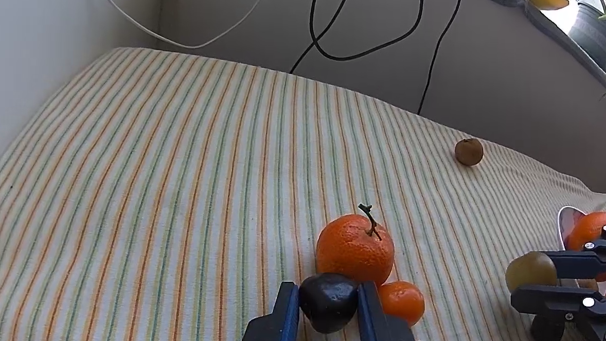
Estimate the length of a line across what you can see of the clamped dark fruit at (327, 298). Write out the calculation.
True size ≈ 2.4 cm
Edges: (325, 334), (330, 273)
Size in pixels = √((330 - 325)² + (334 - 273)²) = 61 px
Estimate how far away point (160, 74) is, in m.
0.21
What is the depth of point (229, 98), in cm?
21.5
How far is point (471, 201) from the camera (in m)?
0.23
